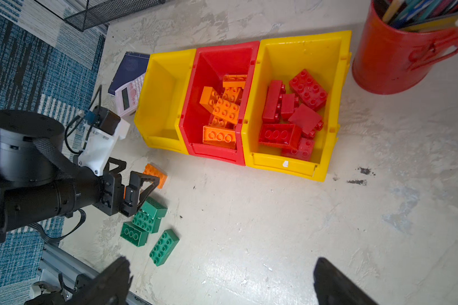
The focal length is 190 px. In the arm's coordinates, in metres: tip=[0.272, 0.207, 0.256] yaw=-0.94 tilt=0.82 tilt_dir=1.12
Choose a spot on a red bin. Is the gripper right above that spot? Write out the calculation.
Red bin: pixel (396, 57)
Where the gripper would land: (286, 230)
Gap right in the image ≈ 0.144 m
Gap up in the image ≈ 0.186 m
Image right, in the arm's axes = (cos(yaw), sin(yaw)) = (cos(-0.94), sin(-0.94)) = (0.590, -0.808)
Image up, in the arm's axes = (-sin(yaw), cos(yaw)) = (0.808, 0.590)
Move = gap right × image right + gap up × image up = 0.144 × (0.590, -0.808) + 0.186 × (0.808, 0.590) = (0.235, -0.007) m
Goal = tip + move = (0.272, 0.207) + (0.235, -0.007) = (0.507, 0.200) m
Length of the move = √(0.235² + (-0.007)²) = 0.235 m
Lined up (within 0.02 m)? 0.235 ≥ 0.02, so no
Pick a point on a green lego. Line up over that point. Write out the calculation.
Green lego: pixel (151, 207)
Where the gripper would land: (286, 230)
Gap right in the image ≈ -0.267 m
Gap up in the image ≈ 0.038 m
Image right, in the arm's axes = (cos(yaw), sin(yaw)) = (cos(-0.94), sin(-0.94)) = (0.590, -0.808)
Image up, in the arm's axes = (-sin(yaw), cos(yaw)) = (0.808, 0.590)
Move = gap right × image right + gap up × image up = -0.267 × (0.590, -0.808) + 0.038 × (0.808, 0.590) = (-0.127, 0.238) m
Goal = tip + move = (0.272, 0.207) + (-0.127, 0.238) = (0.145, 0.445) m
Length of the move = √((-0.127)² + 0.238²) = 0.270 m
Lined up to begin with (within 0.02 m)? 0.270 ≥ 0.02, so no
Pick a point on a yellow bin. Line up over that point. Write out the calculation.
Yellow bin: pixel (320, 53)
Where the gripper would land: (286, 230)
Gap right in the image ≈ 0.074 m
Gap up in the image ≈ 0.235 m
Image right, in the arm's axes = (cos(yaw), sin(yaw)) = (cos(-0.94), sin(-0.94)) = (0.590, -0.808)
Image up, in the arm's axes = (-sin(yaw), cos(yaw)) = (0.808, 0.590)
Move = gap right × image right + gap up × image up = 0.074 × (0.590, -0.808) + 0.235 × (0.808, 0.590) = (0.234, 0.079) m
Goal = tip + move = (0.272, 0.207) + (0.234, 0.079) = (0.506, 0.286) m
Length of the move = √(0.234² + 0.079²) = 0.247 m
Lined up to begin with (within 0.02 m)? 0.247 ≥ 0.02, so no
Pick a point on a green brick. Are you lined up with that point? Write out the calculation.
Green brick: pixel (167, 241)
Where the gripper would land: (286, 230)
Gap right in the image ≈ -0.229 m
Gap up in the image ≈ -0.025 m
Image right, in the arm's axes = (cos(yaw), sin(yaw)) = (cos(-0.94), sin(-0.94)) = (0.590, -0.808)
Image up, in the arm's axes = (-sin(yaw), cos(yaw)) = (0.808, 0.590)
Move = gap right × image right + gap up × image up = -0.229 × (0.590, -0.808) + (-0.025) × (0.808, 0.590) = (-0.155, 0.170) m
Goal = tip + move = (0.272, 0.207) + (-0.155, 0.170) = (0.117, 0.377) m
Length of the move = √((-0.155)² + 0.170²) = 0.230 m
Lined up (within 0.02 m)? 0.230 ≥ 0.02, so no
